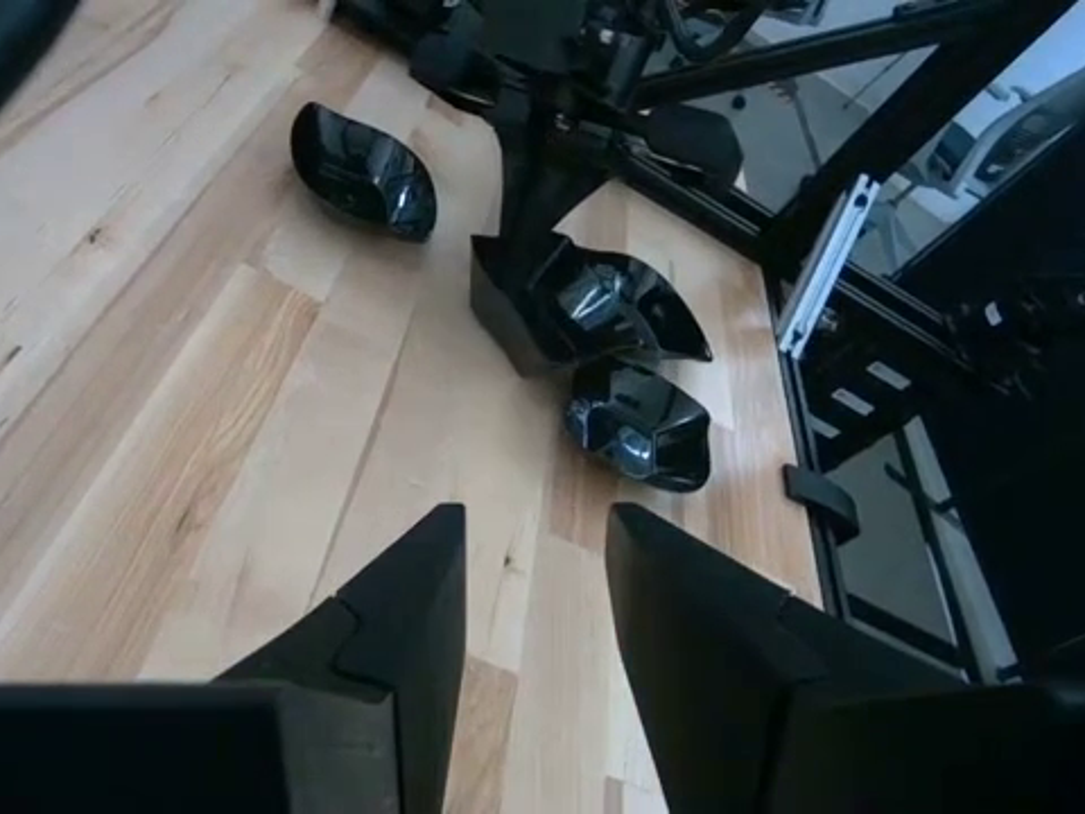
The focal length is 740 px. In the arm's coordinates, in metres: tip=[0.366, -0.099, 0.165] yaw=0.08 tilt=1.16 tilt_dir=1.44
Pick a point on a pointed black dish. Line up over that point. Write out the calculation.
Pointed black dish: pixel (362, 170)
Going straight down, the gripper lands: below the picture
Offset right in the picture ~ -0.020 m
Offset up in the picture ~ 0.317 m
Picture right, in the arm's axes = (cos(yaw), sin(yaw)) = (cos(0.08), sin(0.08)) = (0.997, 0.080)
Picture up, in the arm's axes = (-sin(yaw), cos(yaw)) = (-0.080, 0.997)
Move = offset right * picture right + offset up * picture up = -0.020 * (0.997, 0.080) + 0.317 * (-0.080, 0.997) = (-0.045, 0.314) m
New position = tip + move = (0.366, -0.099) + (-0.045, 0.314) = (0.321, 0.215) m
Distance to move = sqrt((-0.045)**2 + 0.314**2) = 0.317 m
Already lined up (within 0.02 m)? 0.317 >= 0.02, so no
